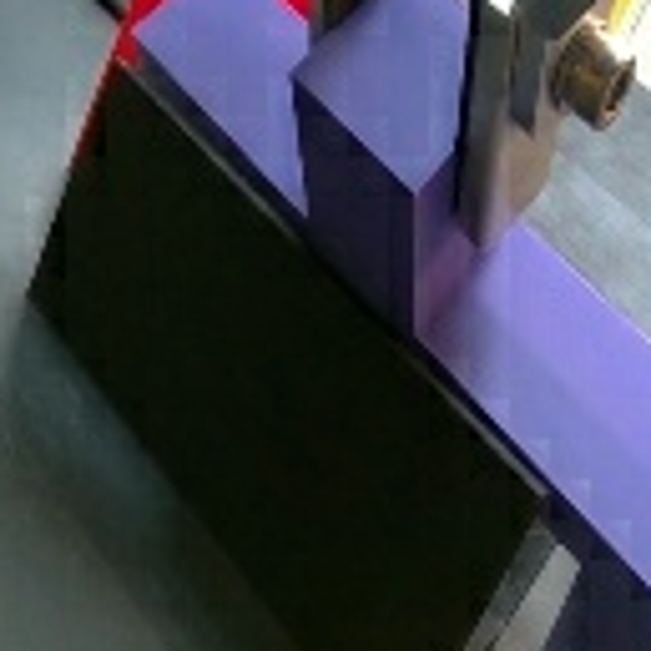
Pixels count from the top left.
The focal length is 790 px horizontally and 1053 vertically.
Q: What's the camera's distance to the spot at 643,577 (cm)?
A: Roughly 13.2 centimeters
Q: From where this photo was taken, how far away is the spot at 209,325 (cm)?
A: Roughly 17.0 centimeters
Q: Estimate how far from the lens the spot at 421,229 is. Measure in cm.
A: Roughly 13.4 centimeters
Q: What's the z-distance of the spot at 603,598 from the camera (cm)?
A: Roughly 14.3 centimeters
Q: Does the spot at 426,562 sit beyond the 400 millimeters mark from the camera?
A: No
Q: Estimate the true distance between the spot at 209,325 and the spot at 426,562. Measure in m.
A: Roughly 0.059 meters
